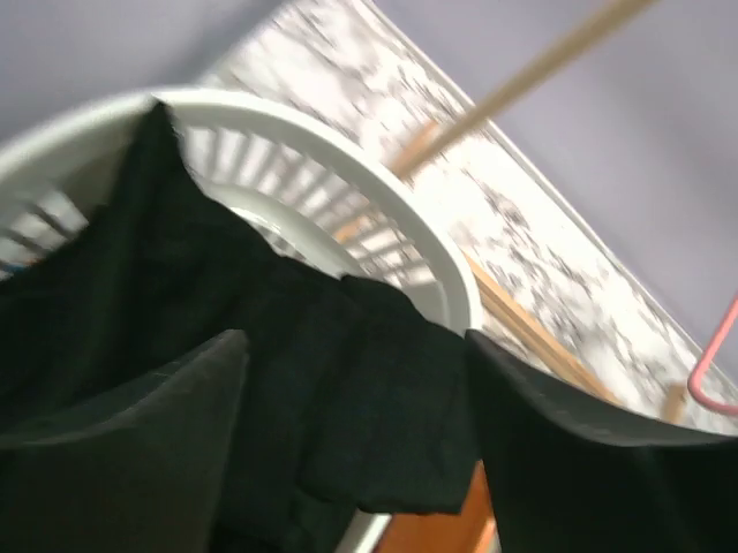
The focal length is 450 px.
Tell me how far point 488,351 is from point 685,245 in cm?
69.4

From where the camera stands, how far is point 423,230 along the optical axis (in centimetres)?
36.0

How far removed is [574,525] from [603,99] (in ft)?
2.007

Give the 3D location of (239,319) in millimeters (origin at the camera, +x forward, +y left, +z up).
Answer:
(300, 88, -25)

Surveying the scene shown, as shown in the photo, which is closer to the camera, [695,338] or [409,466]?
[409,466]

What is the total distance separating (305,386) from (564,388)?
0.677ft

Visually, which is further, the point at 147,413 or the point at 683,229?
the point at 683,229

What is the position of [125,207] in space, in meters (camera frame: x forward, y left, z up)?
(0.279, 0.154, 0.046)

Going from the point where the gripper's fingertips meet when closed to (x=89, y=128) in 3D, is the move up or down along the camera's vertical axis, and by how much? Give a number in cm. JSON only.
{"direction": "up", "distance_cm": 10.9}

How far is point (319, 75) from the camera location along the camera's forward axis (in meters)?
0.544

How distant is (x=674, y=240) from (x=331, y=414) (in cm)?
62.7

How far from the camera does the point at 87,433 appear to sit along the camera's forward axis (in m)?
0.069

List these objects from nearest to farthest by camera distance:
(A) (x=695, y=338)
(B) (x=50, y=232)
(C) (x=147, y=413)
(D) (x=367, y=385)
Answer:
(C) (x=147, y=413), (D) (x=367, y=385), (B) (x=50, y=232), (A) (x=695, y=338)

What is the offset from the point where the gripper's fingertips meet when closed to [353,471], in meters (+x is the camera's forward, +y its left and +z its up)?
(0.108, 0.004, -0.090)

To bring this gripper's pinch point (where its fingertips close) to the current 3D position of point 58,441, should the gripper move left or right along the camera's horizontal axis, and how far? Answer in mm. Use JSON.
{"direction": "left", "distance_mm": 37}

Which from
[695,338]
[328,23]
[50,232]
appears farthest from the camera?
[695,338]

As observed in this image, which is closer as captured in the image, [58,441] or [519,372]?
[58,441]

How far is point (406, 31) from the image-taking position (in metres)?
0.618

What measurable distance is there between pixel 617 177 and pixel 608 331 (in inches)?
9.20

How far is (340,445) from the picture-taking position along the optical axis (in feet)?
0.866

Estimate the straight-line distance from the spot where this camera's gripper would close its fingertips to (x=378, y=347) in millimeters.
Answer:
149

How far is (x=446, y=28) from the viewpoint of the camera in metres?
0.589

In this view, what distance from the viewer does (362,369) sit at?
11.34 inches

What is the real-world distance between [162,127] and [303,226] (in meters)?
0.196

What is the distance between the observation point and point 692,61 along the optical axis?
0.477m

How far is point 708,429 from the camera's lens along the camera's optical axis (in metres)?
0.767

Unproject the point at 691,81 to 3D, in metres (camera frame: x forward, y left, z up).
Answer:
(0.492, -0.352, 0.221)
